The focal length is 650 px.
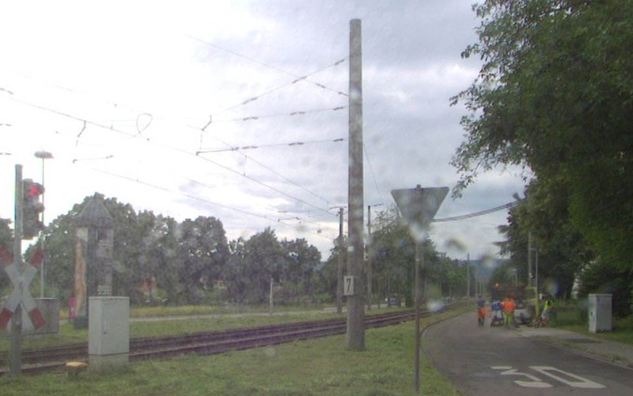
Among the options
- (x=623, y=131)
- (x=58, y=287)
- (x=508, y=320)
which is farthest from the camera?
(x=58, y=287)

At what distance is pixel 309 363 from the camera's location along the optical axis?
45.2 feet

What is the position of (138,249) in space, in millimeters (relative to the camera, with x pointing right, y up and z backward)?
(-20164, -5509, -71839)

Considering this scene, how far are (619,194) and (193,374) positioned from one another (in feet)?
58.5

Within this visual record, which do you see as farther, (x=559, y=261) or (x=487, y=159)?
(x=559, y=261)

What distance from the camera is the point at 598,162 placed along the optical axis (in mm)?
25648

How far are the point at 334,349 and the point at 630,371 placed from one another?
720 centimetres

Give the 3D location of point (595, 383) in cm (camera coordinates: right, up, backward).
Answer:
(532, -344, -1276)

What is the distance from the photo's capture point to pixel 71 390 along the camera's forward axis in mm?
8633

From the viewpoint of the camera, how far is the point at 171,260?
7735 centimetres

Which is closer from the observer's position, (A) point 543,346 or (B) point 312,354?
(B) point 312,354

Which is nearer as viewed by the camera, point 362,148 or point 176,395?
point 176,395

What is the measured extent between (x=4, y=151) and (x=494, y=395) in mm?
14786

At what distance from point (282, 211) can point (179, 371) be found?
21.5 meters

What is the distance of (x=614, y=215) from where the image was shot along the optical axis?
78.3 feet

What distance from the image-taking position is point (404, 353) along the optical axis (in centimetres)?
1765

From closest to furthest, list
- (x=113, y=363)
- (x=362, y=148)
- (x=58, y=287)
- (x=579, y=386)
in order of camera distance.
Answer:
(x=113, y=363) → (x=579, y=386) → (x=362, y=148) → (x=58, y=287)

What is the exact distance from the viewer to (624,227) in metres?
22.9

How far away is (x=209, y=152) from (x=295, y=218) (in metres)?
14.5

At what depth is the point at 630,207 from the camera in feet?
78.5

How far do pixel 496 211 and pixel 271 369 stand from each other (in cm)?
4405

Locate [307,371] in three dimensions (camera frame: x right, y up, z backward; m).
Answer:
(-0.17, -3.15, -12.06)

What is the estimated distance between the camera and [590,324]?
2860 centimetres
